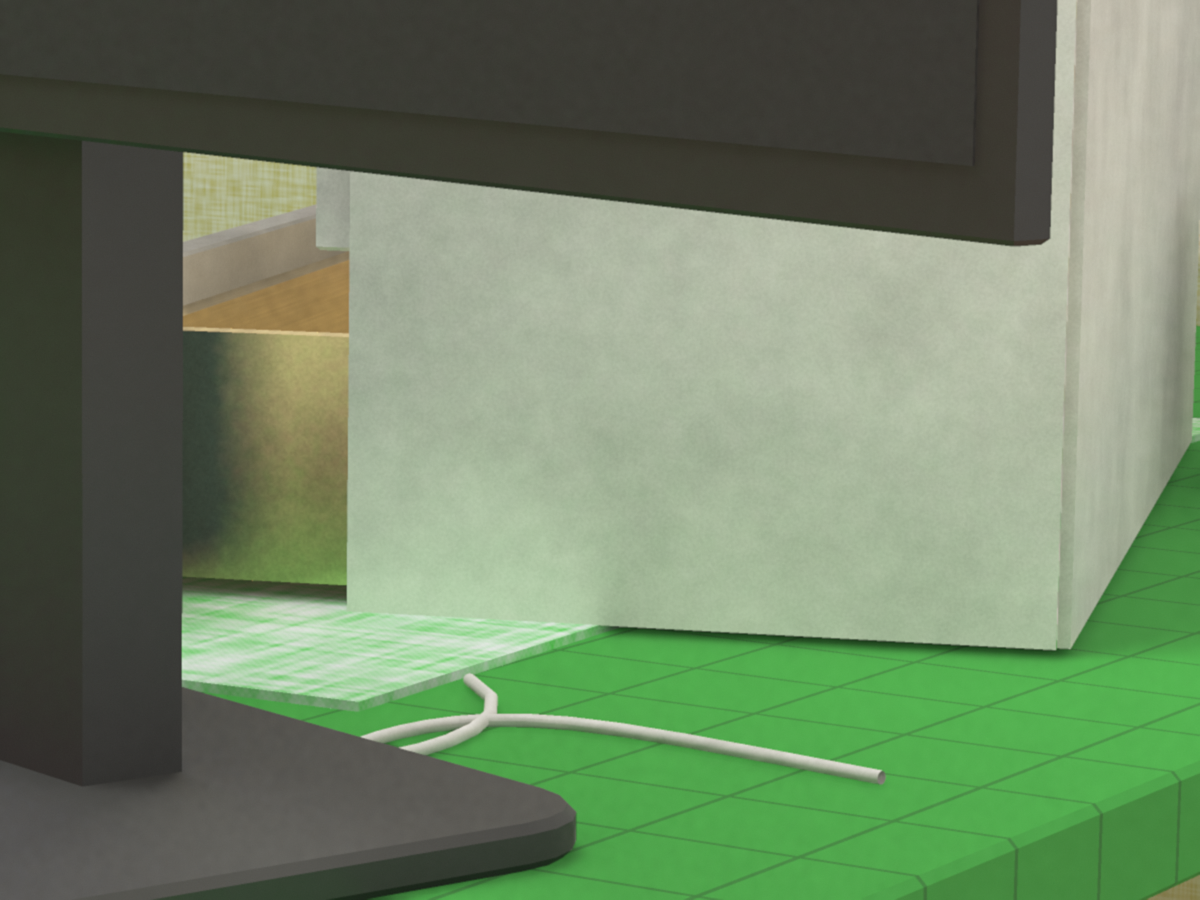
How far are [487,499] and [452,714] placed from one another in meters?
0.121

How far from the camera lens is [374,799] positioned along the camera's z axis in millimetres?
890

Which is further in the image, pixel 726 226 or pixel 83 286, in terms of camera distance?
pixel 726 226

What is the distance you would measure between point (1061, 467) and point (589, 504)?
4.92 inches

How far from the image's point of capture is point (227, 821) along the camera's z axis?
86.8 cm

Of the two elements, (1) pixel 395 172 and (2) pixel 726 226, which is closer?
(1) pixel 395 172

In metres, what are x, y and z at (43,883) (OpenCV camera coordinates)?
(-0.105, 0.082, 0.814)

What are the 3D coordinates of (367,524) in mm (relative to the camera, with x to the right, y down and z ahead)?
(-62, 20, 1146)

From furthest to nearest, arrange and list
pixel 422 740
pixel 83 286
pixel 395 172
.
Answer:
pixel 422 740, pixel 83 286, pixel 395 172

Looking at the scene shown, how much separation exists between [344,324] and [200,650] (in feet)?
0.937

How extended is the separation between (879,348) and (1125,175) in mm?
134

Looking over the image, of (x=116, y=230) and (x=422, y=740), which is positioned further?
(x=422, y=740)

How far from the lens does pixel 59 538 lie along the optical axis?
897 millimetres

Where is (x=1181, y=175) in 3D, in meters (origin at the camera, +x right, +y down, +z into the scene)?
(0.191, -0.090, 1.412)

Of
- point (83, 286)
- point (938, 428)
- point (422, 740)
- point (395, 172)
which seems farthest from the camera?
point (938, 428)

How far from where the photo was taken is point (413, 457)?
1140mm

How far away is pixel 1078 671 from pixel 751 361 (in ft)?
0.384

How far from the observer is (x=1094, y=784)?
96.2 cm

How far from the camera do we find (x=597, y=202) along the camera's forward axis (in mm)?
1121

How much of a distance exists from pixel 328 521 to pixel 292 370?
0.137 ft

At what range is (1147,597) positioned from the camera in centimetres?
120.6

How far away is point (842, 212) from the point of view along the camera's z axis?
691mm

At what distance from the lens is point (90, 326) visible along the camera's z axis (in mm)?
885
